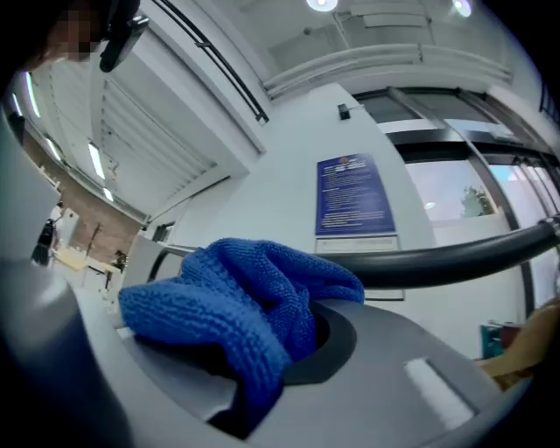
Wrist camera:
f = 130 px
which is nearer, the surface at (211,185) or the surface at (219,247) surface at (219,247)
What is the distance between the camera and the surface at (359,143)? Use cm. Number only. 64.1
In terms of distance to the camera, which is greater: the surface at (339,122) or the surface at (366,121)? surface at (339,122)
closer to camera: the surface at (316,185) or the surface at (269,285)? surface at (269,285)
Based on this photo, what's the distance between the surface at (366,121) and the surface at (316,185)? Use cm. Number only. 68.0
